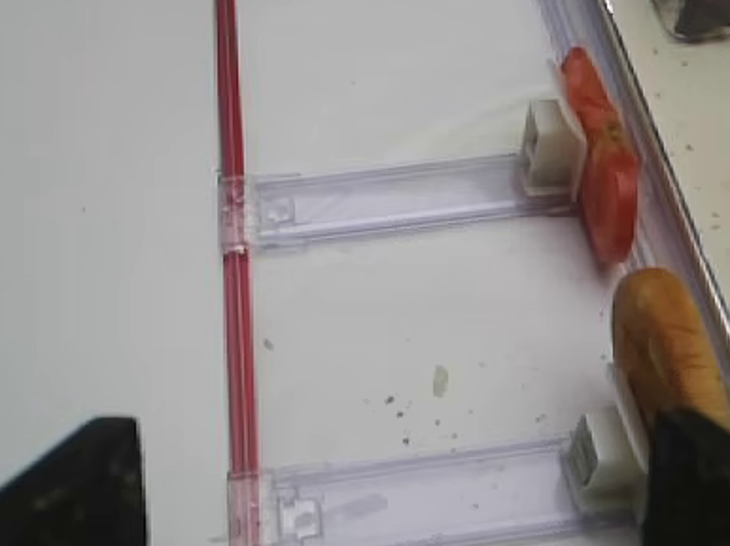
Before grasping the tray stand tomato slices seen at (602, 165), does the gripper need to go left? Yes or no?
no
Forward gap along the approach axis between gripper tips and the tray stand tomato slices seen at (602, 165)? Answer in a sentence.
The remaining forward travel before the fingers are even with the tray stand tomato slices seen at (602, 165) is 24.4 cm.
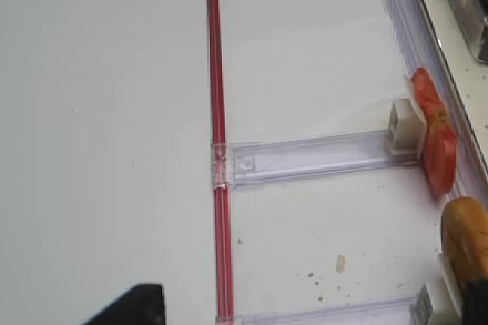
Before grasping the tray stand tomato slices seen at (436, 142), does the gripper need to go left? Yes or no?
no
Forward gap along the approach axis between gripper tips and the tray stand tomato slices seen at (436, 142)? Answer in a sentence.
The remaining forward travel before the fingers are even with the tray stand tomato slices seen at (436, 142) is 24.2 cm.
